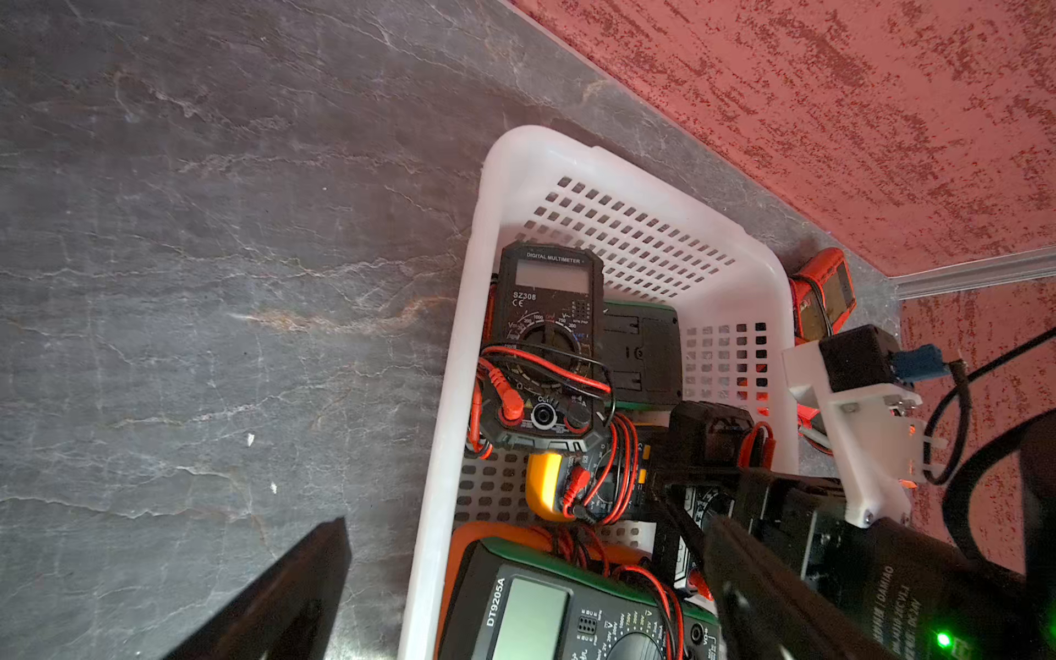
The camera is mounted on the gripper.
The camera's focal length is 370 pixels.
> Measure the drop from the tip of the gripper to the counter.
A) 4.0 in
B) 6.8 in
B) 6.8 in
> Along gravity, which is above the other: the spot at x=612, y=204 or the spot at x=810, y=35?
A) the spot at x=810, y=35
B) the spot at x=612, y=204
A) the spot at x=810, y=35
